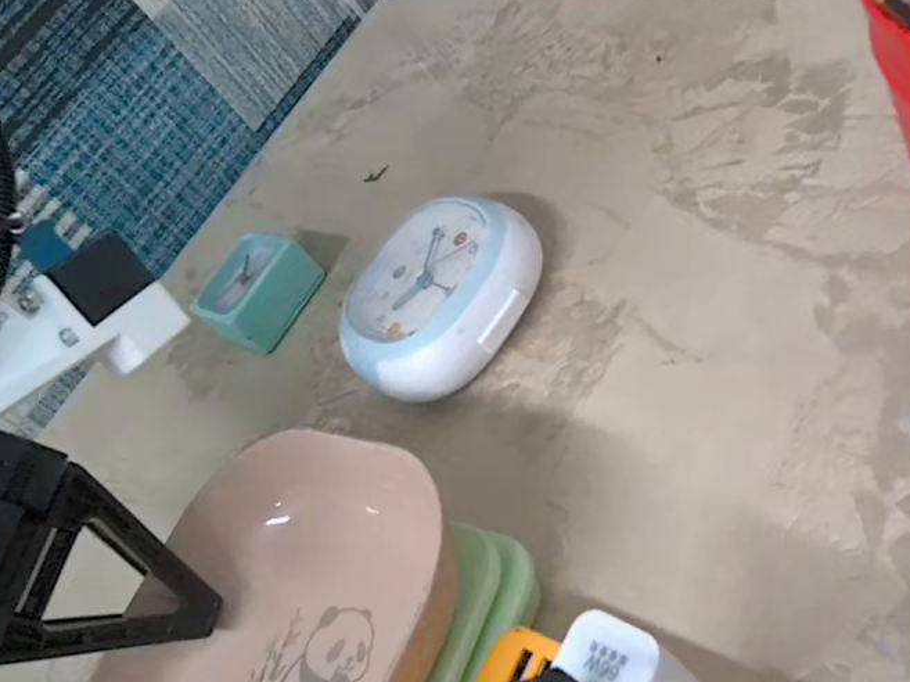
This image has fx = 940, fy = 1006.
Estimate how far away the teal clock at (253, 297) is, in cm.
51.6
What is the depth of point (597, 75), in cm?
54.6
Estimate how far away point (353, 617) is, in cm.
36.1
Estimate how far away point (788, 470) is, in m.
0.338
